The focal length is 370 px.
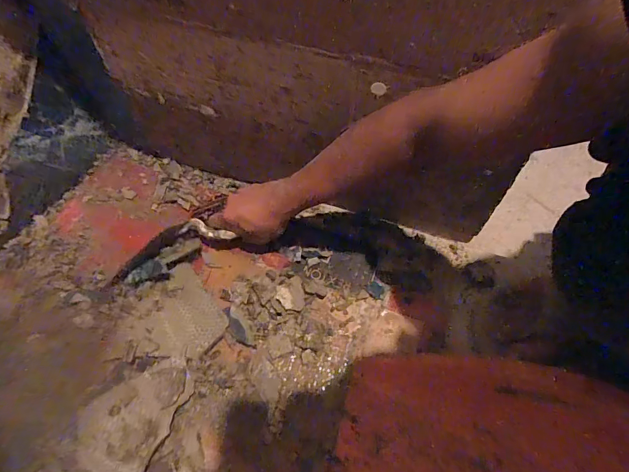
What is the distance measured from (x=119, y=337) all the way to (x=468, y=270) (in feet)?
1.760

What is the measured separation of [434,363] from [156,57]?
0.559m

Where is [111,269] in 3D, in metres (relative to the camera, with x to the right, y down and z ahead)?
(-0.319, 0.052, 0.598)

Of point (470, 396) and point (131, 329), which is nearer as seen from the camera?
point (470, 396)

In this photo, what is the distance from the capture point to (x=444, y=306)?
22.15 inches

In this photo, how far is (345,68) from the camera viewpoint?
420 millimetres

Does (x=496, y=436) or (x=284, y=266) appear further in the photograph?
(x=284, y=266)

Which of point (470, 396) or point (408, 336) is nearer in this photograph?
point (470, 396)

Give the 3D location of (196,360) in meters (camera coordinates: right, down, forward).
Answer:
(-0.160, 0.168, 0.517)

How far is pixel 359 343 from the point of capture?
20.97 inches

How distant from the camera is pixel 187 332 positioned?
537 millimetres

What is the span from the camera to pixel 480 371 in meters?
0.496

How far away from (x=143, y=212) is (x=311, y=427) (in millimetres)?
440

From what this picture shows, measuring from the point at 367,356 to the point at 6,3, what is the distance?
682 mm

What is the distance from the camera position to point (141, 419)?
466 millimetres

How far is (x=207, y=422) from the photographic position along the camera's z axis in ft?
1.589

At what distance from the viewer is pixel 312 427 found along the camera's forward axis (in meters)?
0.479

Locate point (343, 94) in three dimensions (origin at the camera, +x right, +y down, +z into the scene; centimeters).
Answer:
(3.6, -17.6, 45.2)

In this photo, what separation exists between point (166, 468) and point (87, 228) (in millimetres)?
391

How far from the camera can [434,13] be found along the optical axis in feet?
1.092

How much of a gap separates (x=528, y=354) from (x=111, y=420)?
537 mm
